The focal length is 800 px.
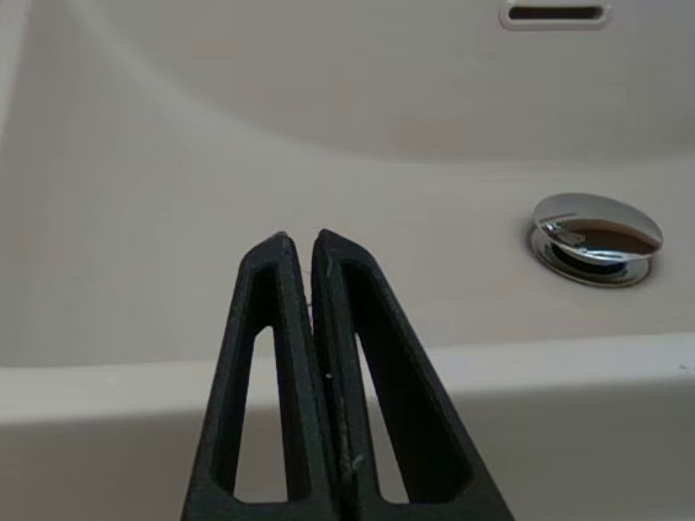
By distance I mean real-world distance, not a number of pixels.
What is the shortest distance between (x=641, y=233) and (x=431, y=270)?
118mm

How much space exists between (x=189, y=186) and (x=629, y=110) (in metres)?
0.280

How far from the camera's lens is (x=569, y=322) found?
38.5 cm

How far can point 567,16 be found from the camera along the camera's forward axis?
491 mm

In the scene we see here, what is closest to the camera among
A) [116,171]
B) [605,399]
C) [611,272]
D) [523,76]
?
[605,399]

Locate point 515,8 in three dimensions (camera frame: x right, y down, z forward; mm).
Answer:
(94, -144, 481)

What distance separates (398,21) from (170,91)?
0.442 feet

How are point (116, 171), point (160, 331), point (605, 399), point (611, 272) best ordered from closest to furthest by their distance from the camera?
1. point (605, 399)
2. point (160, 331)
3. point (116, 171)
4. point (611, 272)

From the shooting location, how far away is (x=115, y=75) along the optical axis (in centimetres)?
41.6

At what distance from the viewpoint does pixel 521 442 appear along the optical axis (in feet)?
0.629

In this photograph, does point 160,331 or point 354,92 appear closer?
point 160,331

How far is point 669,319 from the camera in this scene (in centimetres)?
39.7

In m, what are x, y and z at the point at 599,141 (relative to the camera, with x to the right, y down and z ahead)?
(0.151, -0.072, 0.518)

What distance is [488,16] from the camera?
47.9 centimetres

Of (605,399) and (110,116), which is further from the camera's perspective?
(110,116)

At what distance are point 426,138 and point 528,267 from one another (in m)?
0.110

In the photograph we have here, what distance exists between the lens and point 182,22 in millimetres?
431

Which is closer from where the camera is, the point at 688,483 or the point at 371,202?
the point at 688,483

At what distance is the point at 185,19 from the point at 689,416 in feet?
1.086

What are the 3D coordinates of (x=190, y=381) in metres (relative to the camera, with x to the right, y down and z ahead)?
(-0.034, 0.026, 0.167)

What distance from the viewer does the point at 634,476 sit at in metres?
0.209

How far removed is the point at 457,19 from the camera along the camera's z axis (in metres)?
0.474

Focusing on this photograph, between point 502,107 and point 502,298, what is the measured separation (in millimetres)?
150
